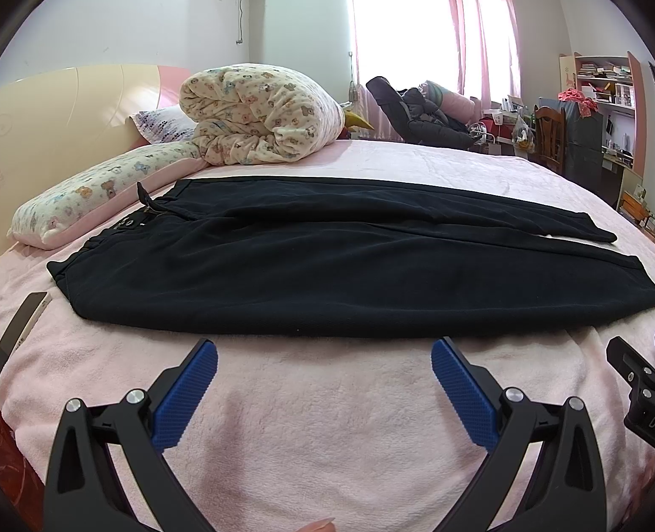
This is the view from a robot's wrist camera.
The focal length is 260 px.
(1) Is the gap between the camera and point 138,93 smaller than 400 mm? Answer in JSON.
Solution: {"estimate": false}
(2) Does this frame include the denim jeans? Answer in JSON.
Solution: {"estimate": false}
